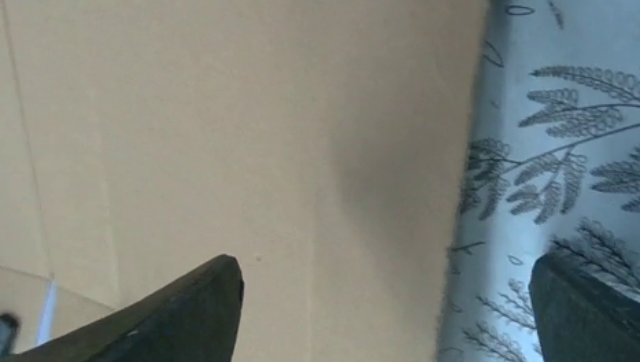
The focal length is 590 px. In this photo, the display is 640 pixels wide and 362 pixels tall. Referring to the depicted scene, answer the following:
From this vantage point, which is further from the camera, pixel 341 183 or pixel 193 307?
pixel 341 183

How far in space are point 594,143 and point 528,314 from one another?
0.198ft

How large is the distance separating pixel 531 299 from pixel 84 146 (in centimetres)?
19.9

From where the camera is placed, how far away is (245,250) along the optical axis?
220 mm

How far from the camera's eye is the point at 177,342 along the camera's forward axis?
0.348ft

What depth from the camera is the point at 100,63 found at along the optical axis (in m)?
0.233

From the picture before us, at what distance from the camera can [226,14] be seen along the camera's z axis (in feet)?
0.597

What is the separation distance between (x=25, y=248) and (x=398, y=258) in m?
0.261

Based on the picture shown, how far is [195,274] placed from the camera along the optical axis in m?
0.128

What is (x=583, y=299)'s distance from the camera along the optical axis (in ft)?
0.339

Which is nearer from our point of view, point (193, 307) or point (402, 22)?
point (193, 307)

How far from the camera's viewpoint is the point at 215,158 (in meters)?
0.211

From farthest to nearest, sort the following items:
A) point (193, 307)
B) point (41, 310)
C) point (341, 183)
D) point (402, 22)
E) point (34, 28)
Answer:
point (41, 310) → point (34, 28) → point (341, 183) → point (402, 22) → point (193, 307)

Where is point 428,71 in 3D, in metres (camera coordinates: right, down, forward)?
(0.027, -0.027, 0.144)

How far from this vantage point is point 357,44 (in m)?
0.155

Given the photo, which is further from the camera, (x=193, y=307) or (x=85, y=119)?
(x=85, y=119)

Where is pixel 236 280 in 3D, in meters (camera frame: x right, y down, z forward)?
(-0.020, 0.024, 0.148)

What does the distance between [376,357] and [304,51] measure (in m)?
0.105

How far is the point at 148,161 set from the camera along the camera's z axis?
239 mm

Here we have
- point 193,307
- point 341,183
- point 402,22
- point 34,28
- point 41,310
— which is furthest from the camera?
point 41,310

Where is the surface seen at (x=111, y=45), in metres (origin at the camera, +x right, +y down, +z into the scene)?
(-0.074, -0.049, 0.224)

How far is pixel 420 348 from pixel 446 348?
18 millimetres
